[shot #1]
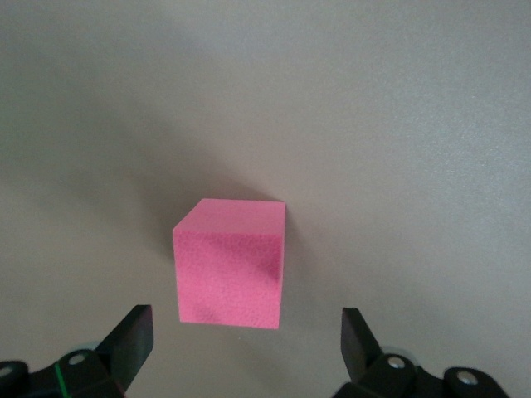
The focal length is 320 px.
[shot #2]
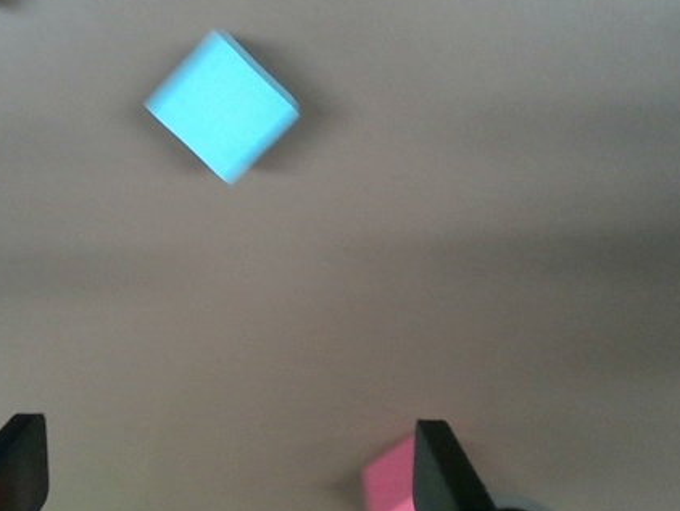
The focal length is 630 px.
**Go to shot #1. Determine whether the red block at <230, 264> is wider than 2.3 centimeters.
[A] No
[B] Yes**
[B] Yes

